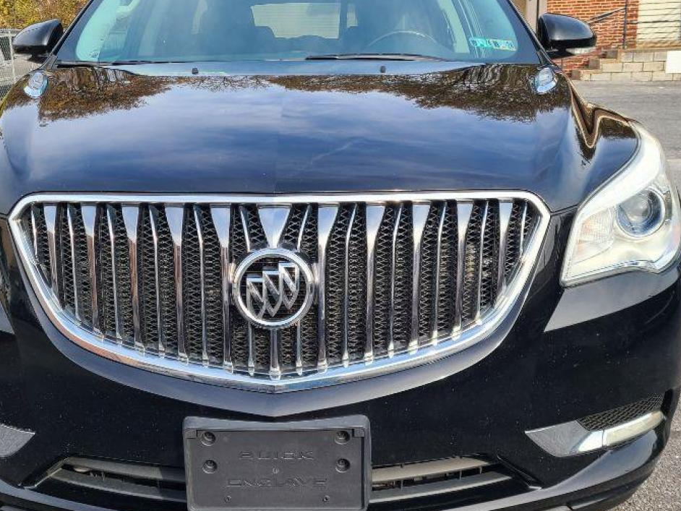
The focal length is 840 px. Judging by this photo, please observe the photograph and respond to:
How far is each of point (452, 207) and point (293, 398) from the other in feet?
1.72

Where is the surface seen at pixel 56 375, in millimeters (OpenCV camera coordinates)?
(-616, 260, 1793)

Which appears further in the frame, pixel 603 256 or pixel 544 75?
pixel 544 75

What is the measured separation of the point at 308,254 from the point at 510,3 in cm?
199

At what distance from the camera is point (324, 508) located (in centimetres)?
176

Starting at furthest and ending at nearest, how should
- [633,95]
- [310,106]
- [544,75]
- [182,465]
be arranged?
[633,95], [544,75], [310,106], [182,465]

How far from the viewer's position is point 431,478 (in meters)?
1.85

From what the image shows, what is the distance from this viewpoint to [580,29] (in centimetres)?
337

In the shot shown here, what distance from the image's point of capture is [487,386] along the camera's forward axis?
179 centimetres

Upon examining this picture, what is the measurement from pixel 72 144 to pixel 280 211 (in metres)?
0.61

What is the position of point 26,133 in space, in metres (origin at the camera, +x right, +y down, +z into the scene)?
(-0.81, -0.31, 2.11)

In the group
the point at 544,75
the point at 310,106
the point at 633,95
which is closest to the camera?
the point at 310,106

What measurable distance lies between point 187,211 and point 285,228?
0.21 meters

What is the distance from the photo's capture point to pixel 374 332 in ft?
5.84

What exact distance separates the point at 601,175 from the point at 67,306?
1259mm

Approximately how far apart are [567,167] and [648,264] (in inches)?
11.6

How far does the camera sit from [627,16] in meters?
20.2

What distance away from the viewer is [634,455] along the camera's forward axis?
1968 mm

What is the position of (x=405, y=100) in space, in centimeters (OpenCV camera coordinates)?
(18, -42, 227)

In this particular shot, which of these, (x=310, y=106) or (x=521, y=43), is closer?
(x=310, y=106)

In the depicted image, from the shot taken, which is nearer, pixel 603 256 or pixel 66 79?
pixel 603 256

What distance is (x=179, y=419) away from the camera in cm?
175

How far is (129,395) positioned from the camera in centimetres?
176
